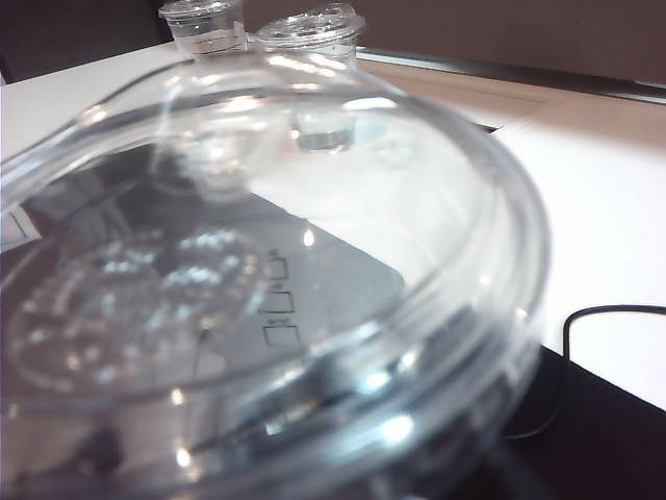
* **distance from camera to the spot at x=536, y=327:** 9.3 inches
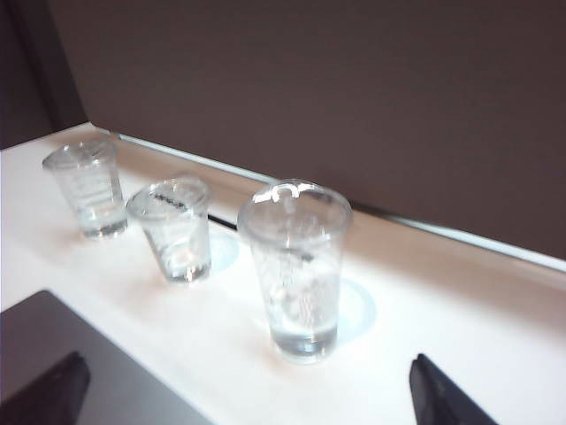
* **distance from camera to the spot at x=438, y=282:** 18.0 inches
